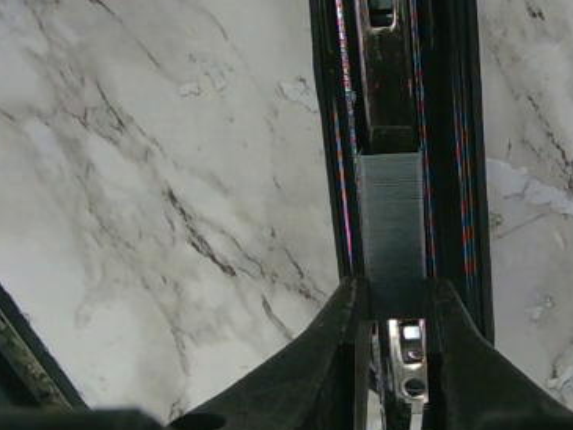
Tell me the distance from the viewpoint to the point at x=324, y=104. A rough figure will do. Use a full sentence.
The point at x=324, y=104 has a depth from the camera of 0.17 metres.

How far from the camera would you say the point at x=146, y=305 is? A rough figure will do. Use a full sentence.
The camera sees the point at x=146, y=305 at a depth of 0.22 metres.

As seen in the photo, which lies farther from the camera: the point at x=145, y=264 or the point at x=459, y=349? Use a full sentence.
Between the point at x=145, y=264 and the point at x=459, y=349, the object deeper in the scene is the point at x=145, y=264.

